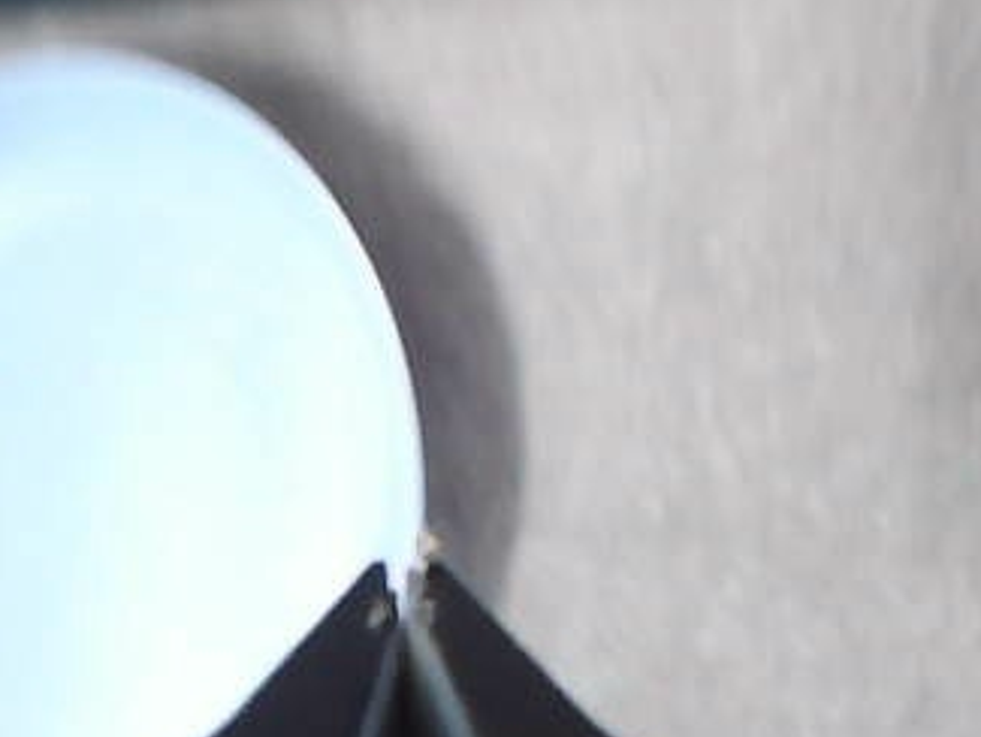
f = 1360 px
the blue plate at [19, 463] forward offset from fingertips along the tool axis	16.8 cm
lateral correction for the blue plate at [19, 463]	left
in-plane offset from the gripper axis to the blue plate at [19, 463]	left by 8.6 cm / down by 6.4 cm
